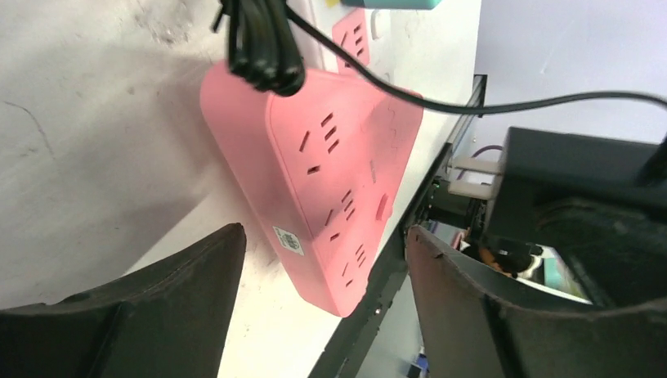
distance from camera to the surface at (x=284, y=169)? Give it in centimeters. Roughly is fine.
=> 12cm
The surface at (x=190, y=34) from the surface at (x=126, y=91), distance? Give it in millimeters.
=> 34mm
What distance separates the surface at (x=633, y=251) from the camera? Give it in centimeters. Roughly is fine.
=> 10cm
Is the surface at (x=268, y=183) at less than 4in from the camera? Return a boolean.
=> false
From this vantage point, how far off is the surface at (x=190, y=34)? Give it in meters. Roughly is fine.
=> 0.14m
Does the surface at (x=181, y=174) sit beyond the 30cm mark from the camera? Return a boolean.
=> false
